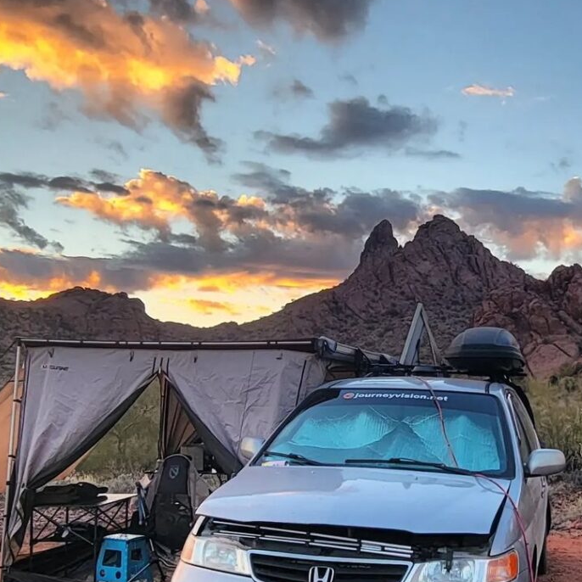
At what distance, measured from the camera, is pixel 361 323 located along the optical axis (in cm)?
5104

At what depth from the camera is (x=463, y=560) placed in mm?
3624

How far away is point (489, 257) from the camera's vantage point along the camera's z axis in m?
58.6

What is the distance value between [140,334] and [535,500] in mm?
45211

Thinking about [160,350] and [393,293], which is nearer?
[160,350]

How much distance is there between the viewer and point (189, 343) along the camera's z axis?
7.06 m

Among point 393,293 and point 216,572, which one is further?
point 393,293

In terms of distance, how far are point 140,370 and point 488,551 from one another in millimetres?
4435

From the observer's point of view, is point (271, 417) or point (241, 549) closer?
point (241, 549)

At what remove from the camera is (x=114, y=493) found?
1175 cm

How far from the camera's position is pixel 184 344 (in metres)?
7.13

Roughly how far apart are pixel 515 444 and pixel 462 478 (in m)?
0.66

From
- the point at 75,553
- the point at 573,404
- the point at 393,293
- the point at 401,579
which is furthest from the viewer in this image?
the point at 393,293

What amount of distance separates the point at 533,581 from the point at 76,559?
5693 millimetres

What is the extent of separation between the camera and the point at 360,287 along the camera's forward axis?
187 ft

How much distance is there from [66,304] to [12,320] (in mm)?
5279

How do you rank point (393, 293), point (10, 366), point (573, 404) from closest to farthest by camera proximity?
point (573, 404) < point (10, 366) < point (393, 293)

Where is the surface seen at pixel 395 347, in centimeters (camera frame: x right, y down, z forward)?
(635, 344, 4391)

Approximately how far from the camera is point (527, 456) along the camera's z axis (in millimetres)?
5286

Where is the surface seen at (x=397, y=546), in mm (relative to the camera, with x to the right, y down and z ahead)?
(546, 1314, 3662)

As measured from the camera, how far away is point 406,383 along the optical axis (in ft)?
18.6

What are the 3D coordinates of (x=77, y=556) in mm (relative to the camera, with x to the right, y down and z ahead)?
(-2402, 2990, 8167)

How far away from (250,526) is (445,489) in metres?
1.16
